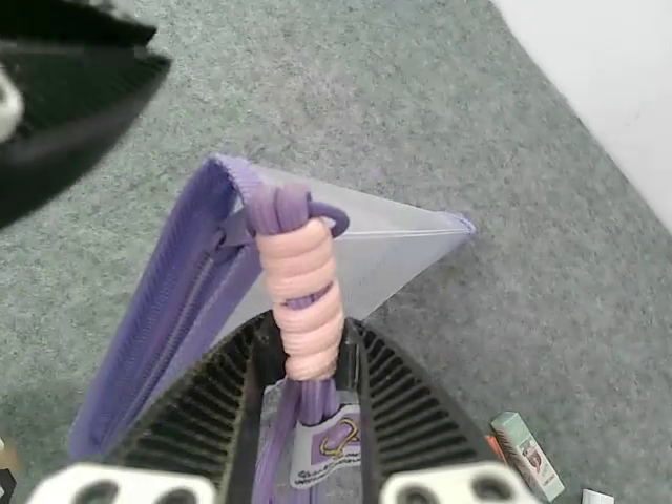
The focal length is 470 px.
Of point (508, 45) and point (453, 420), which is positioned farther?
point (508, 45)

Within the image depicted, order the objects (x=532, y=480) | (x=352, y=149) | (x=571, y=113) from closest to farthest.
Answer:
(x=532, y=480), (x=352, y=149), (x=571, y=113)

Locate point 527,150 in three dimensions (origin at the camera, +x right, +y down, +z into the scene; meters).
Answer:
(0.159, -0.089, 0.416)

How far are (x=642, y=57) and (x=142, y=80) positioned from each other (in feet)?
1.312

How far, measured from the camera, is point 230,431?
0.298 ft

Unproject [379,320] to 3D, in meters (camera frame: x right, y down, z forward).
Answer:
(0.024, 0.049, 0.342)

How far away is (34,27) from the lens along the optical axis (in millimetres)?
103

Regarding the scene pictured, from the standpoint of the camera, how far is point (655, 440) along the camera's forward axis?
1.189 feet

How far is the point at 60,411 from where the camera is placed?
28.6 centimetres

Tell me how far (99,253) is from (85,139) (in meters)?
0.259

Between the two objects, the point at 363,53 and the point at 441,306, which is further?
the point at 363,53

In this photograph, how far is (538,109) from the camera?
1.418 feet

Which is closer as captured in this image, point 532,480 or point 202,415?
point 202,415

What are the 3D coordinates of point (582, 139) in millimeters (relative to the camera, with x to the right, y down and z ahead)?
(215, -104, 433)

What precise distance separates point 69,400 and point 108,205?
128 millimetres

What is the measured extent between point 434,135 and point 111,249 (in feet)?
0.864

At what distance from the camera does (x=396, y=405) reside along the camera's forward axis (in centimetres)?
9.5

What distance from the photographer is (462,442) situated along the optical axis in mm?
84

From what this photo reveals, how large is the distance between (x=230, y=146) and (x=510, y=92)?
0.840 ft

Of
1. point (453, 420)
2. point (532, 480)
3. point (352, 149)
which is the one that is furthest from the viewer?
point (352, 149)

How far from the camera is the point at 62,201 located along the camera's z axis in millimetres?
322

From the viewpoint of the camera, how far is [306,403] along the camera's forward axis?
12.0 cm

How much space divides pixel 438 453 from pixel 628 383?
36.1 cm
